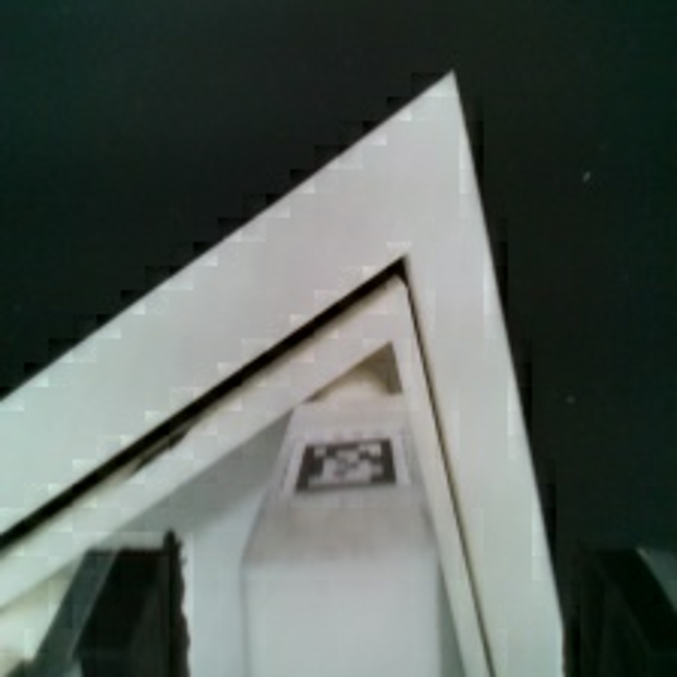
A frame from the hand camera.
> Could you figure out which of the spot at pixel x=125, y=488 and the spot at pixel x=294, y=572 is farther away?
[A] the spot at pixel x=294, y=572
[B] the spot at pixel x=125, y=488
B
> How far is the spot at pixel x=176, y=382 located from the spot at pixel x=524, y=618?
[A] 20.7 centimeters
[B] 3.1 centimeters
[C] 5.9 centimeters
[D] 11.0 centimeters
D
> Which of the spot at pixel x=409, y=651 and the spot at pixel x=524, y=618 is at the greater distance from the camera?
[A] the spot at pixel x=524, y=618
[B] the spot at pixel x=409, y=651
A
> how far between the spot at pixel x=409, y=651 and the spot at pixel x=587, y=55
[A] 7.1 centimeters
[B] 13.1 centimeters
B
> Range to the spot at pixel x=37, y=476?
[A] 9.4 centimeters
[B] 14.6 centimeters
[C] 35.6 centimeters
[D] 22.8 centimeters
B
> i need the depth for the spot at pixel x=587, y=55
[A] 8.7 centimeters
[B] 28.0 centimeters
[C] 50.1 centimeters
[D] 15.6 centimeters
D
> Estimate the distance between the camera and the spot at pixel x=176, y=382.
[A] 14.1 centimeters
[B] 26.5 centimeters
A
